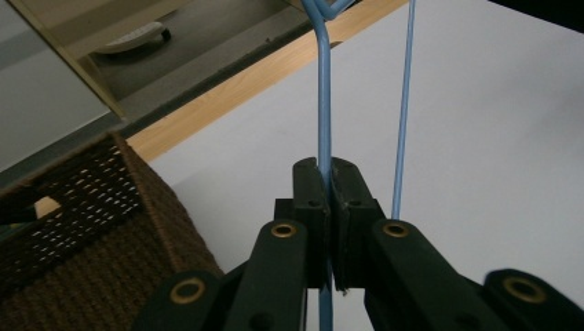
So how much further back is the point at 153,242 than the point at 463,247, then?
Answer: approx. 2.1 in
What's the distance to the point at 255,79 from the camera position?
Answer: approx. 20.3 in
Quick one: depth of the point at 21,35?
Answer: approx. 39.8 in
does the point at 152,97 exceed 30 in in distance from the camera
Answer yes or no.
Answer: yes
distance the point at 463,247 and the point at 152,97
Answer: approx. 58.8 in
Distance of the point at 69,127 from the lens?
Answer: approx. 49.7 in
